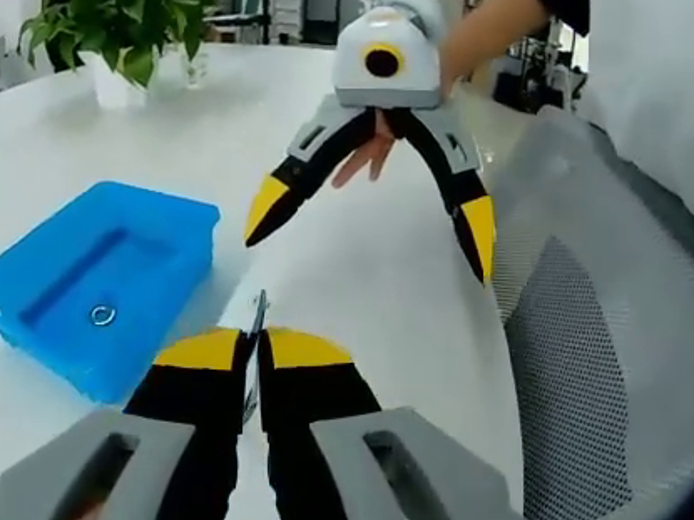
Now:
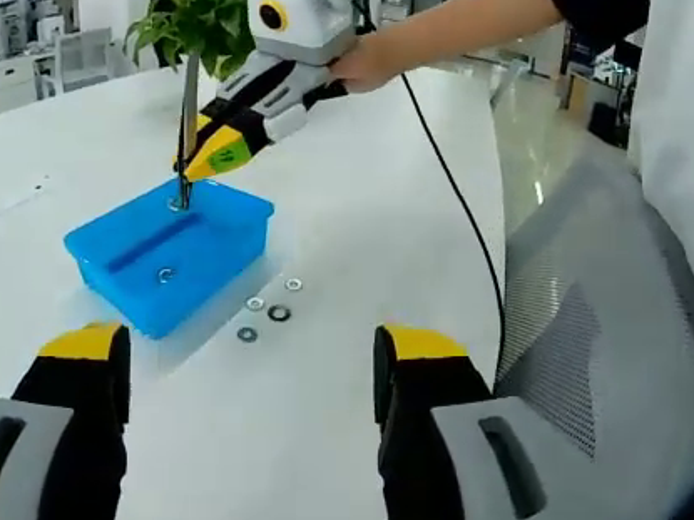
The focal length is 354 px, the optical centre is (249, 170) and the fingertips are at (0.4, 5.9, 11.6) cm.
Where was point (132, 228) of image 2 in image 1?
[48, 259]
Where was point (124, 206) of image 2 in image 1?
[34, 232]
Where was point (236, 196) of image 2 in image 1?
[168, 201]
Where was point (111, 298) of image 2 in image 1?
[39, 356]
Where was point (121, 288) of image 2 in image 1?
[47, 341]
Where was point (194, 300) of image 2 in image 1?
[147, 341]
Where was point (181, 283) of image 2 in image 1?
[124, 322]
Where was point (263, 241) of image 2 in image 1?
[210, 252]
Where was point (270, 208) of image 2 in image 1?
[213, 211]
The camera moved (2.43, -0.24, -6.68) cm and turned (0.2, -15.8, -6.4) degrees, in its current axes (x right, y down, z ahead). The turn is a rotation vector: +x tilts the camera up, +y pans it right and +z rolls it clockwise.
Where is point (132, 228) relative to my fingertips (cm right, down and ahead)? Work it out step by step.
In image 1: (48, 259)
Lens distortion: too large to triangulate
Depth ~ 33.9 cm
Right of the camera ~ -11.7 cm
Down from the camera ~ 5.8 cm
From the fingertips = (right, down, depth) - fingertips = (-11.7, 5.8, 33.9) - (0.4, 5.9, 11.6) = (-12.1, -0.1, 22.3) cm
Between the fingers? no
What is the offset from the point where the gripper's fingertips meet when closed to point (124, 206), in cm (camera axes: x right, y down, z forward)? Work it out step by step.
In image 1: (34, 232)
Lens distortion: too large to triangulate
Depth ~ 32.8 cm
Right of the camera ~ -12.2 cm
Down from the camera ~ 3.5 cm
From the fingertips = (right, down, depth) - fingertips = (-12.2, 3.5, 32.8) - (0.4, 5.9, 11.6) = (-12.6, -2.4, 21.2) cm
Between the fingers? no
